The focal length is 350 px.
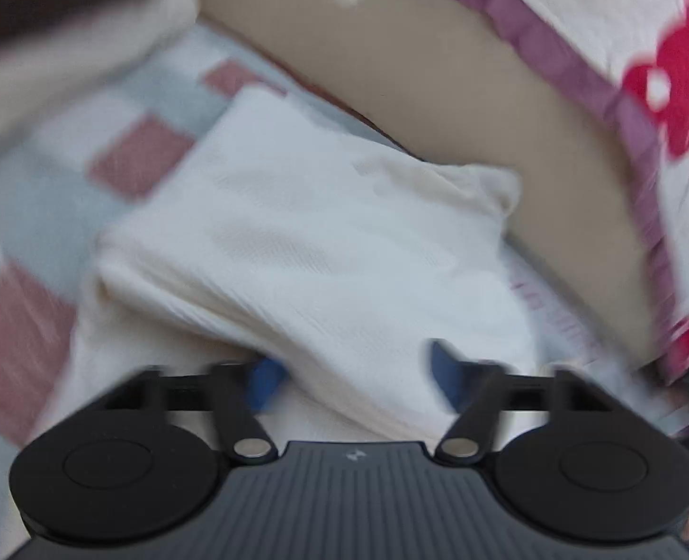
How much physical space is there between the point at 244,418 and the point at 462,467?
0.049 metres

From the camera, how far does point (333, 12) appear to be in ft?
0.882

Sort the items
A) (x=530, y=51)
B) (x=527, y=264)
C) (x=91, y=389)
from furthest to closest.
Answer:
1. (x=527, y=264)
2. (x=530, y=51)
3. (x=91, y=389)

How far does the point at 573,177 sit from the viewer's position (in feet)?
1.207

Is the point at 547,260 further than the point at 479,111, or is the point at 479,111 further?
the point at 547,260

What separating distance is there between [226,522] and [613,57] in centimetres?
43.9

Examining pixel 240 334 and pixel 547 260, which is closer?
pixel 240 334

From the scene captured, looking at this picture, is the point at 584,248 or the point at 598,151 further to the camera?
the point at 584,248

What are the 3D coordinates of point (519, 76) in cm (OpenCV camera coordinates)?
(17.9, -20.9, 28.9)

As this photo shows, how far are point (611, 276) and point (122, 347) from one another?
0.655 meters

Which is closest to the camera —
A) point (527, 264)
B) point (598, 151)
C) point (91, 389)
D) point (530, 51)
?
point (91, 389)

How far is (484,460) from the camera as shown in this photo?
6.2cm

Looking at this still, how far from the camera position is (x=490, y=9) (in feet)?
0.784

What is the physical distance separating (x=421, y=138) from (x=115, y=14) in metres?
0.326

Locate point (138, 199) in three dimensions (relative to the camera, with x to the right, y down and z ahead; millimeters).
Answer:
(-112, -43, 165)

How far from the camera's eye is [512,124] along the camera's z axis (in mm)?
335

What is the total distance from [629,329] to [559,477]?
78.9 cm

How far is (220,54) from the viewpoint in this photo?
0.921ft

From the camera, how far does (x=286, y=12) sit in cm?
27.1

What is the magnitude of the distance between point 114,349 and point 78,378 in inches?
0.86

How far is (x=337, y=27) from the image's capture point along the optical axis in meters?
0.281

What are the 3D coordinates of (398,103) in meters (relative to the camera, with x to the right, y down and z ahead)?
(0.056, -0.186, 0.341)

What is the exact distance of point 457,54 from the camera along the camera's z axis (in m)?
0.287
